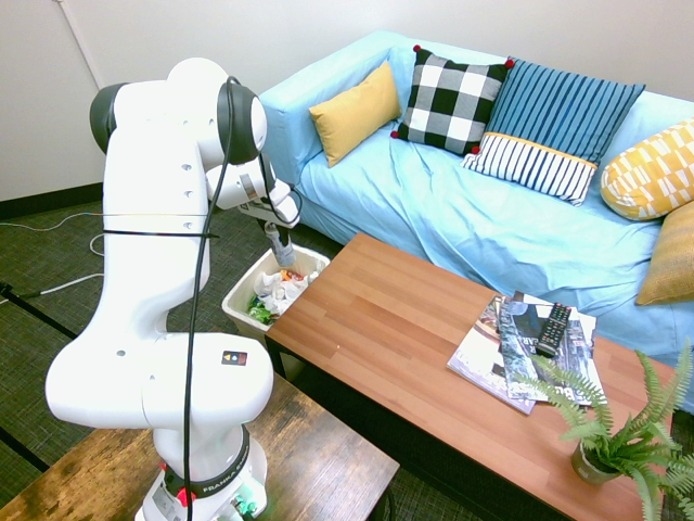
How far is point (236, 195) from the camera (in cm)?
93.1
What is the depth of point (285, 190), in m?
1.05
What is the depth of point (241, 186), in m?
0.92
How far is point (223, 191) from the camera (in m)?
0.92
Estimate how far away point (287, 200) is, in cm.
106.4
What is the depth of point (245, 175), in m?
0.92
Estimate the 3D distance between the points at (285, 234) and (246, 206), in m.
0.13
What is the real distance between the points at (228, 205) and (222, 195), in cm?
2.9
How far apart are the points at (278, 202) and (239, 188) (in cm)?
13.4
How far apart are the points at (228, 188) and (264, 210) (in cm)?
19.5
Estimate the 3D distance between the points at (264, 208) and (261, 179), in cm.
18.6
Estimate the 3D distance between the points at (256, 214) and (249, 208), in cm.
2.3
